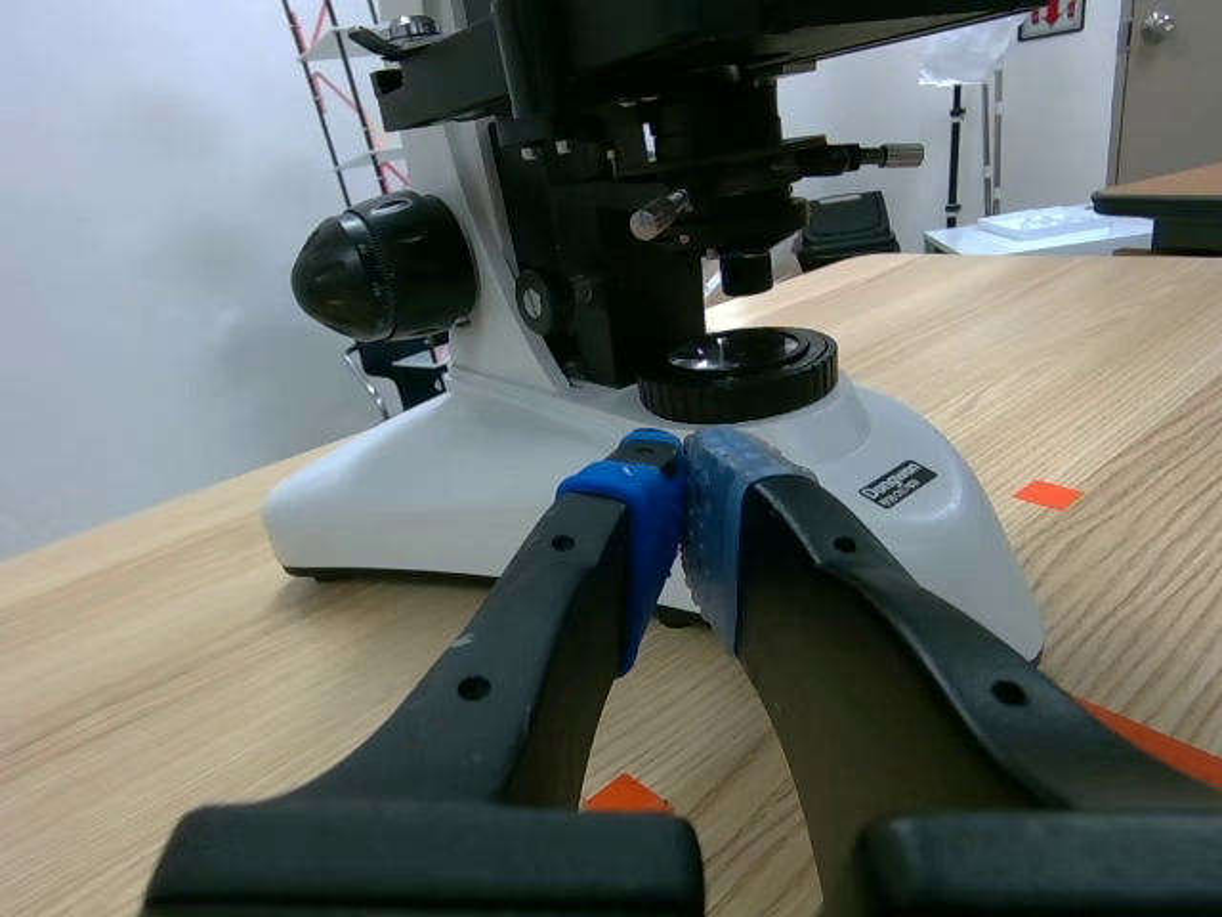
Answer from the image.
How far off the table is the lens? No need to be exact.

156 mm.

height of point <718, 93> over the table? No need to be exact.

162 mm.

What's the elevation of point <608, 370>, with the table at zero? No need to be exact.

81 mm.

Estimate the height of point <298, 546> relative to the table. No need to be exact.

25 mm.

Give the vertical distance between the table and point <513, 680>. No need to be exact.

112 mm.

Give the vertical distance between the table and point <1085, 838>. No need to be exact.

115 mm.

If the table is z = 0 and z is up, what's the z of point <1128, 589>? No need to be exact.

0 mm.

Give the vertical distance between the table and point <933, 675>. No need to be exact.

107 mm.

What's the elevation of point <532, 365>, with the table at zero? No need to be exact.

83 mm.

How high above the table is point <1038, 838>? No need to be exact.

115 mm.

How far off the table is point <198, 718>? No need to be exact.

0 mm.

